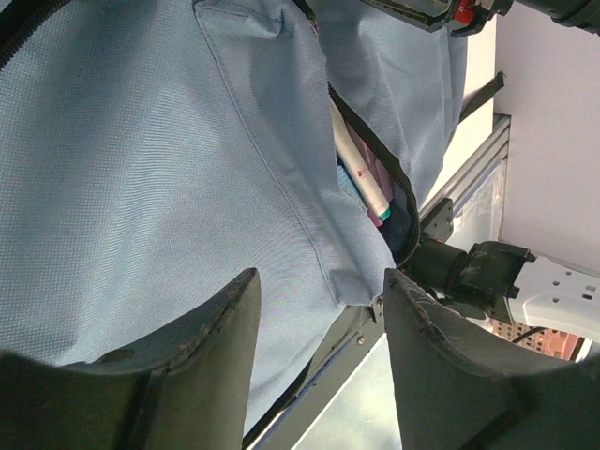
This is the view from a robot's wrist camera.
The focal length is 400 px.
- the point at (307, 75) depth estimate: 19.0cm
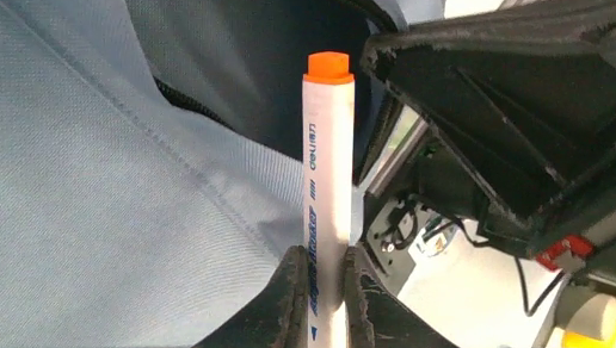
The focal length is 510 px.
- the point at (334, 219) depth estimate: 13.9cm
